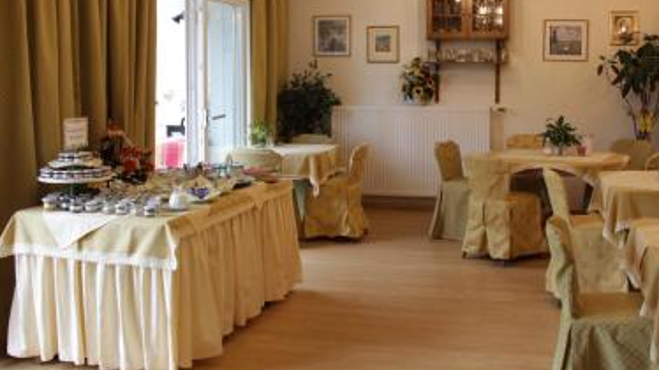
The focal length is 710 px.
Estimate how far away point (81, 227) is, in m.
3.637
